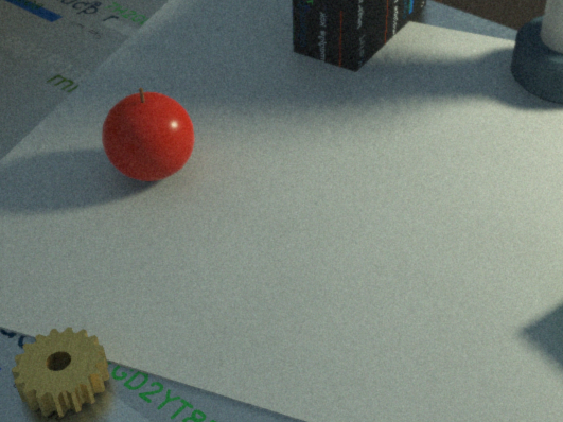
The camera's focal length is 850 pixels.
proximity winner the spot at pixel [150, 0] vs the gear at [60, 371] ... The gear at [60, 371].
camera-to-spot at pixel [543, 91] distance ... 64.4 cm.
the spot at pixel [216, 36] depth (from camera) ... 73.2 cm.
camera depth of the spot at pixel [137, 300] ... 50.6 cm.
